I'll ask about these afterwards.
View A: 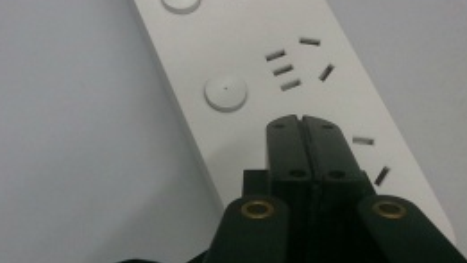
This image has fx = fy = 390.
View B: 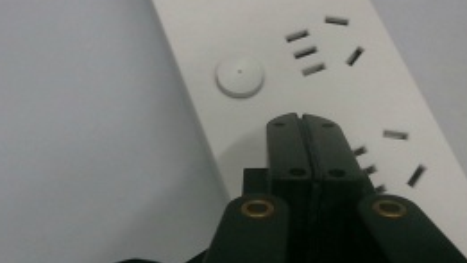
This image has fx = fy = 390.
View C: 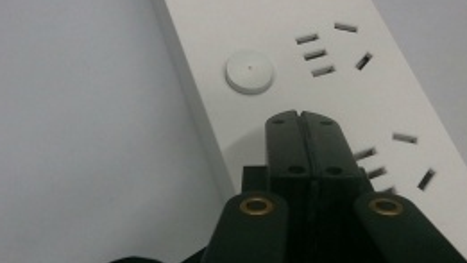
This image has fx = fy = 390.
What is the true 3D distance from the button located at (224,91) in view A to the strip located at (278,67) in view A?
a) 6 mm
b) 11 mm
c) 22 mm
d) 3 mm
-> c
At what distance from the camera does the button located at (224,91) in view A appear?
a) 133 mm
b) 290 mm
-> a
